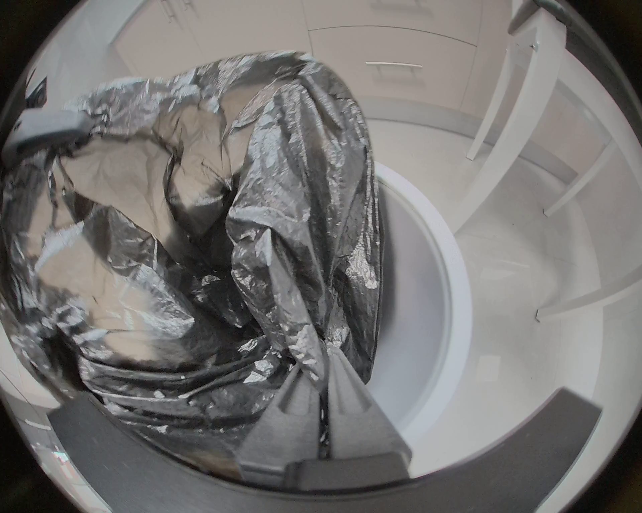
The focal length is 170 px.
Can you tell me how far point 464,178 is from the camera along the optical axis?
0.377 meters

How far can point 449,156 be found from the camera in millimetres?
415

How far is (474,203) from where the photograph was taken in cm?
20.2

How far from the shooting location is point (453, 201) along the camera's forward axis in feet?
1.171

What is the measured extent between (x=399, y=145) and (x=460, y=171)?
201 millimetres

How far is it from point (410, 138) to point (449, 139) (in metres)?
0.158

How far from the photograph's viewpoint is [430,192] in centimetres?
37.5

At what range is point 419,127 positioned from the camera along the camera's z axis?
483 millimetres

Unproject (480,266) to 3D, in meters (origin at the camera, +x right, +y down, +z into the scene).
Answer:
(0.343, 0.021, 0.291)

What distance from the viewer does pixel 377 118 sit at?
52.4 centimetres

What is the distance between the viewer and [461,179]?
377mm

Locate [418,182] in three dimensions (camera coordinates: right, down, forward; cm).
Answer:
(25.3, -19.4, 39.1)

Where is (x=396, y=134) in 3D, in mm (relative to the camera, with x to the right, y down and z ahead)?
(253, -411, 478)

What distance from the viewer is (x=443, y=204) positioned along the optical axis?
0.358m
